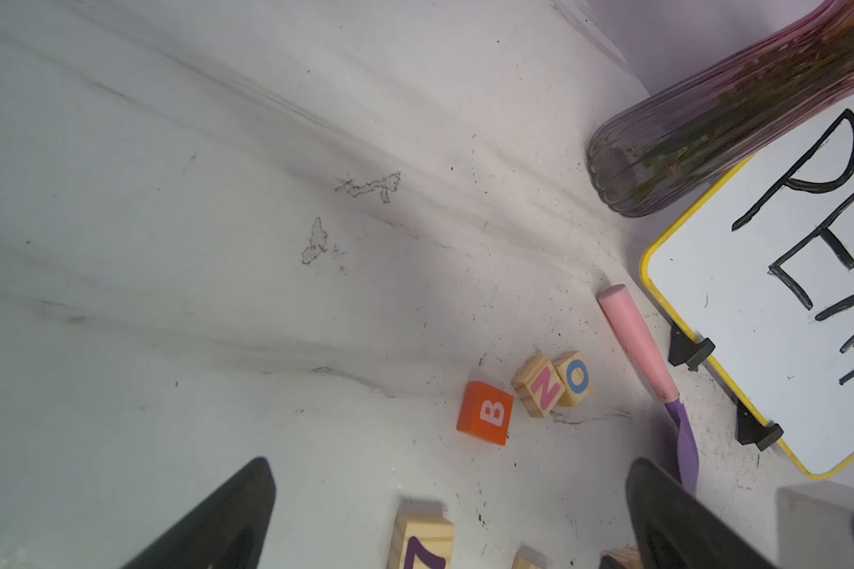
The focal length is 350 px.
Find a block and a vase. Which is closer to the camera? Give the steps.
Block: at (485, 413), depth ≈ 21.9 cm
Vase: at (763, 104), depth ≈ 26.2 cm
Comparison: 21.9 < 26.2
Closer: block
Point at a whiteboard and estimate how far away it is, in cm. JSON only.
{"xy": [767, 282], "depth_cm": 34.2}
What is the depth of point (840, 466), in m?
0.395
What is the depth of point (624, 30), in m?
0.473
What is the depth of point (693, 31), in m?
0.444
